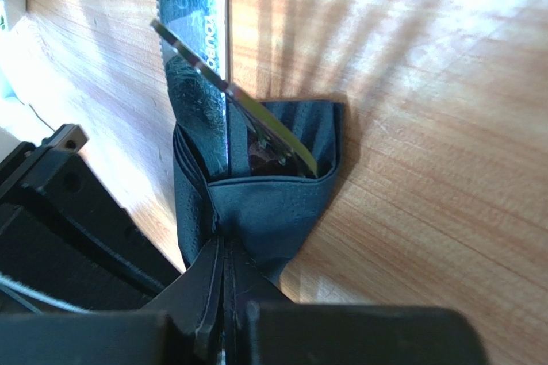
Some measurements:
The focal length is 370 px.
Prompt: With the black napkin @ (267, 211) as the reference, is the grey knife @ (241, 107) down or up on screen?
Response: up

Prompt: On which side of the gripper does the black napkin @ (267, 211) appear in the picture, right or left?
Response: right

